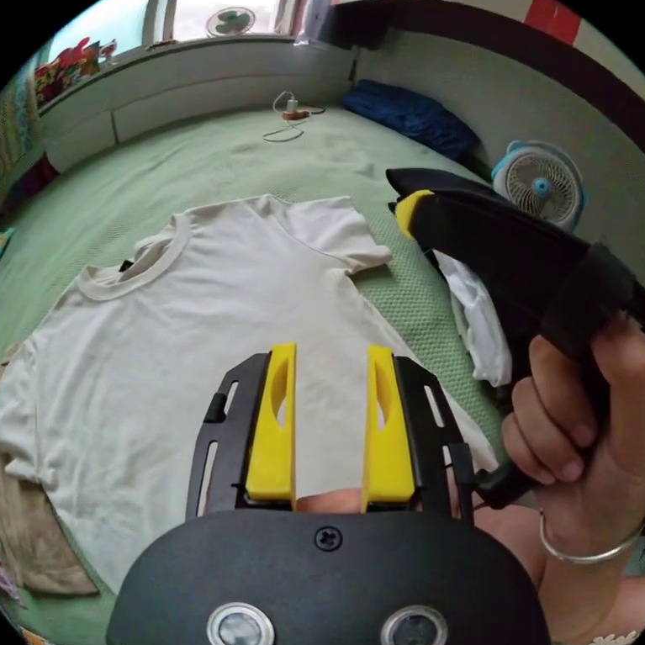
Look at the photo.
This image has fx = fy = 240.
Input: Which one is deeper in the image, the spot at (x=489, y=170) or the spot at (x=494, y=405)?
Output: It would be the spot at (x=489, y=170).
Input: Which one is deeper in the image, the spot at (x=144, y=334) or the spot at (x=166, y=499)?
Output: It would be the spot at (x=144, y=334).
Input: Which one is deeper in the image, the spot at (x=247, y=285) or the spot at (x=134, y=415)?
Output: It would be the spot at (x=247, y=285).
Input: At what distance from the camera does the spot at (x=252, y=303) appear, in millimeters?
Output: Close to 298 mm.
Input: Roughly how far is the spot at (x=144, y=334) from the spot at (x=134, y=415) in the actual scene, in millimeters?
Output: Around 104 mm.
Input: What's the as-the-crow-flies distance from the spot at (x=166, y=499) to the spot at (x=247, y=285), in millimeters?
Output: Just about 279 mm.
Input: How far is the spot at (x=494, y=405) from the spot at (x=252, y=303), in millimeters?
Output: ~358 mm
